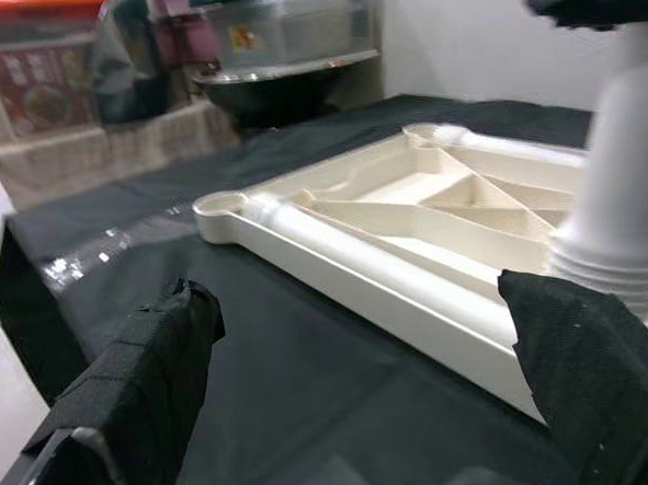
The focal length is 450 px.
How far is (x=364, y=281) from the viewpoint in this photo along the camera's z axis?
1.068ft

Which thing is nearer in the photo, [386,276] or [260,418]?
[260,418]

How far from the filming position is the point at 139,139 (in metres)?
1.133

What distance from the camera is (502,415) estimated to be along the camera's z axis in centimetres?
25.4

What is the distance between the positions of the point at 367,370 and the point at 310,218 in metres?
0.162

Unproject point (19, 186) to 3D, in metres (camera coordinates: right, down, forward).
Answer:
(-0.677, -0.124, 1.008)

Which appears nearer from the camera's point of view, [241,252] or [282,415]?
[282,415]

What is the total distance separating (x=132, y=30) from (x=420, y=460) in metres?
1.192

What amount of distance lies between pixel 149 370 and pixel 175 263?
39.5cm

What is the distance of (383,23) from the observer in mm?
1027

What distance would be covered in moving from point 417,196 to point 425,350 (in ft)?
0.815

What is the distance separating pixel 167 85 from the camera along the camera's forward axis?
1.198 m

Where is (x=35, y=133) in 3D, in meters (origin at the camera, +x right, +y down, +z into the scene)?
(-0.652, -0.248, 1.028)

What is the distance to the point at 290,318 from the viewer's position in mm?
355

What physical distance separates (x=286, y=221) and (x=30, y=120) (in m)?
0.905

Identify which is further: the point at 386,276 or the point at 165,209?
the point at 165,209

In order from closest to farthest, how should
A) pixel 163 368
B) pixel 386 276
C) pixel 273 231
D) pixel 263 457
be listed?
pixel 163 368, pixel 263 457, pixel 386 276, pixel 273 231

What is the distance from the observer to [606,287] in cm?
21.2

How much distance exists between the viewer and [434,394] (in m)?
0.273

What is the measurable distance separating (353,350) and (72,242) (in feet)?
1.212

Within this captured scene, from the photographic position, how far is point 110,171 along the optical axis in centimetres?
111.6

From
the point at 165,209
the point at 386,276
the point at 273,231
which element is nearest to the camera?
the point at 386,276

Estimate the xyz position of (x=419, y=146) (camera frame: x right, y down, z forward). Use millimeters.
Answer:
(130, -130, 600)
